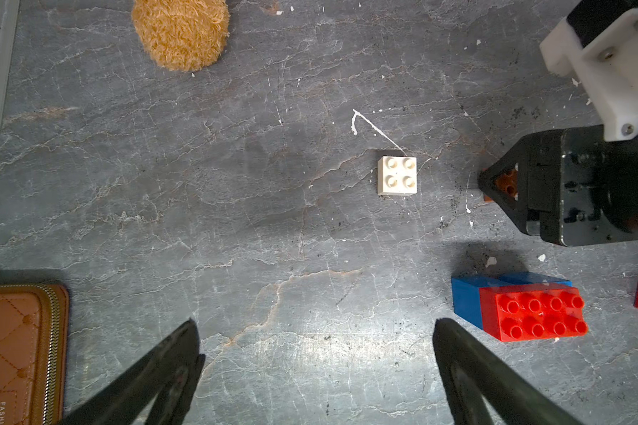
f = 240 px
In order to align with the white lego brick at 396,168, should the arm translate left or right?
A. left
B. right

B

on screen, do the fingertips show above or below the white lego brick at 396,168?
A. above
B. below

B

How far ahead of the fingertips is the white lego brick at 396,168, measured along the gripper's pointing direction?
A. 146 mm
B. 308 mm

A

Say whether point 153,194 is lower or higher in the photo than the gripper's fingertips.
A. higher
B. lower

A

